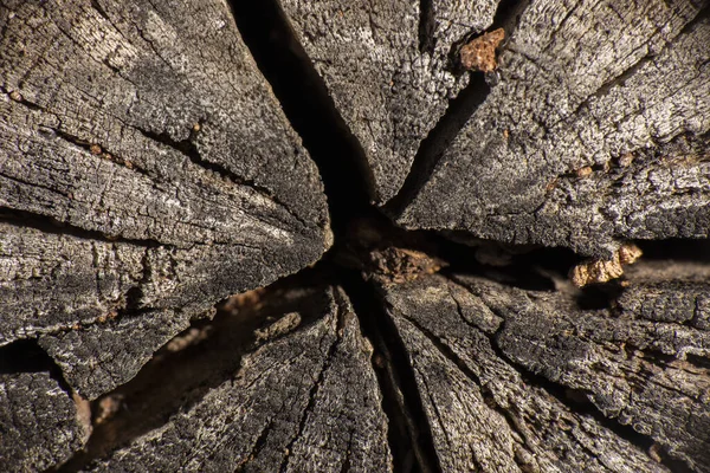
[INFO] the brown wood fragment at (605, 267) size along longest axis: 1.5 cm
